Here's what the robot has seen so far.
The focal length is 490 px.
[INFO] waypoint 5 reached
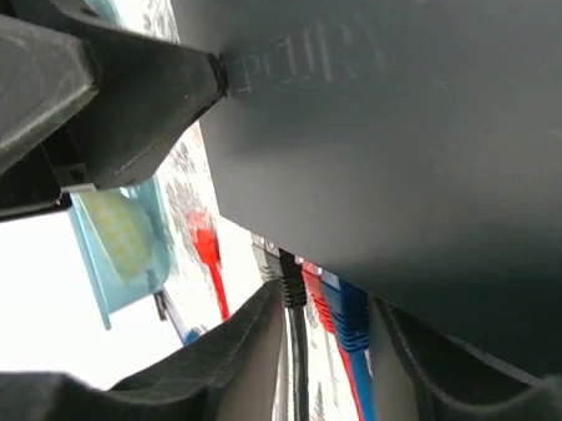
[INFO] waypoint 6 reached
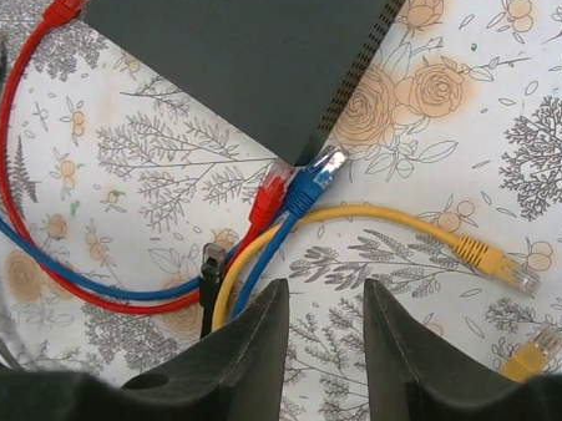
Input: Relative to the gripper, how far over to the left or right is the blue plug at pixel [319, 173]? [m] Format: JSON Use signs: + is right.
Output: {"right_m": -0.004}
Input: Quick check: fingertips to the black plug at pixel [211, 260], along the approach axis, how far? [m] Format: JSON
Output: {"result_m": 0.085}
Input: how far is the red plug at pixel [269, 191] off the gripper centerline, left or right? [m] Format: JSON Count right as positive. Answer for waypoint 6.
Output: {"right_m": -0.031}
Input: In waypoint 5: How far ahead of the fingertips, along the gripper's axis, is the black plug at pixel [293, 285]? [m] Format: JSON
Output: {"result_m": 0.010}
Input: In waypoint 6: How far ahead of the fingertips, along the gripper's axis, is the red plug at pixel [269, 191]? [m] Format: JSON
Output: {"result_m": 0.101}
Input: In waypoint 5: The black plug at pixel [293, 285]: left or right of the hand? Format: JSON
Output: {"result": "left"}
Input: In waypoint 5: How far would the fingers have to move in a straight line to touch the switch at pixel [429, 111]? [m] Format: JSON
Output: {"result_m": 0.087}
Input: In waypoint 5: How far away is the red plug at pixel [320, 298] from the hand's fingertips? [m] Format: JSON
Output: {"result_m": 0.008}
